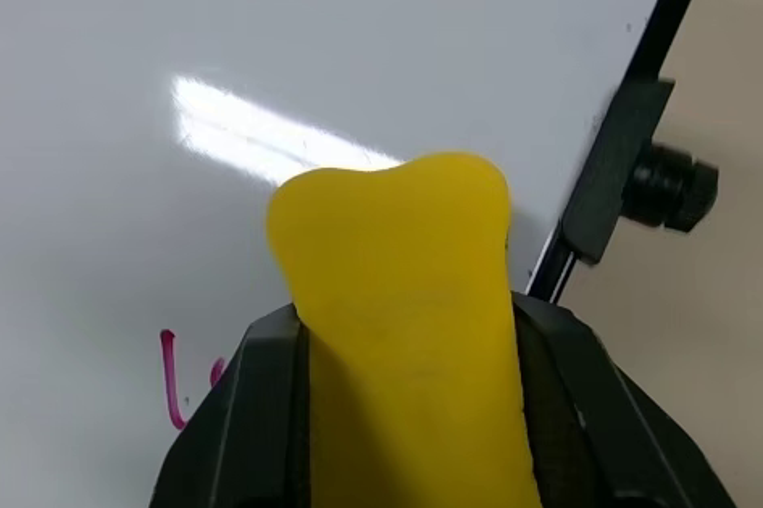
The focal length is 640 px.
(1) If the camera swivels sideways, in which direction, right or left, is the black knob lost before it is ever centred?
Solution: left
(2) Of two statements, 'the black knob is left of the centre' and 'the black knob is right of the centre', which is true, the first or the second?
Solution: the second
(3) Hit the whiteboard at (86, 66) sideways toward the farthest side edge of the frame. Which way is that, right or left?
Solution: right
